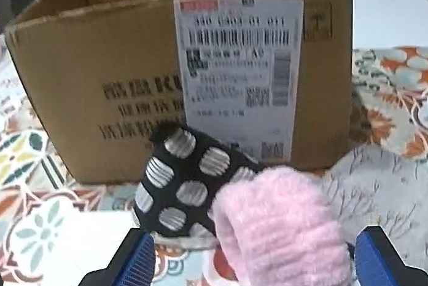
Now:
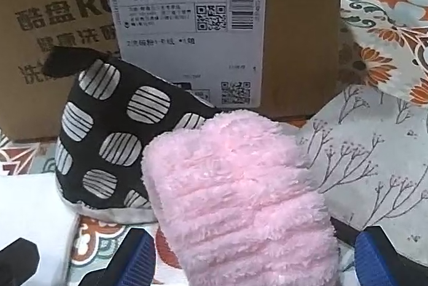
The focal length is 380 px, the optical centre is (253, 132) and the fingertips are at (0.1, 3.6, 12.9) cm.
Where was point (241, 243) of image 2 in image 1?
[288, 254]
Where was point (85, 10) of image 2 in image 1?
[161, 87]
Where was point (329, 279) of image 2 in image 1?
[344, 279]
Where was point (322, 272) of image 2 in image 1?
[340, 273]
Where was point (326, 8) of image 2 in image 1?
[341, 90]
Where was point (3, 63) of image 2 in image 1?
[84, 121]
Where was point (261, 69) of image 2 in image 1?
[292, 133]
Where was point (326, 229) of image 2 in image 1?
[342, 245]
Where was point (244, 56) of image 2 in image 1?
[280, 124]
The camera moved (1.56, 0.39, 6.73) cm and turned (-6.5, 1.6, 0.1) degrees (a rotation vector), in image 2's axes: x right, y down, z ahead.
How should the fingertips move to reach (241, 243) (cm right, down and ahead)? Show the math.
Same point in image 1: (288, 254)
Lens distortion: too large to triangulate
Estimated depth: about 11.0 cm
Right of the camera = (x - centre x) * depth / focal length = (241 - 253) * 11.0 / 380 = -0.3 cm
Down from the camera = (y - centre y) * depth / focal length = (243 - 132) * 11.0 / 380 = 3.2 cm
Offset = (right, down, depth) - fingertips = (-0.3, 3.2, 11.0) - (0.1, 3.6, 12.9) = (-0.4, -0.4, -1.9) cm
Between the fingers? yes
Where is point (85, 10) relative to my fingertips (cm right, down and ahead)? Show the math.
Same point in image 1: (161, 87)
Lens distortion: too large to triangulate
Estimated depth: about 16.4 cm
Right of the camera: about -8.1 cm
Down from the camera: about -5.9 cm
Offset = (right, down, depth) - fingertips = (-8.1, -5.9, 16.4) - (0.1, 3.6, 12.9) = (-8.2, -9.5, 3.5) cm
Between the fingers? no
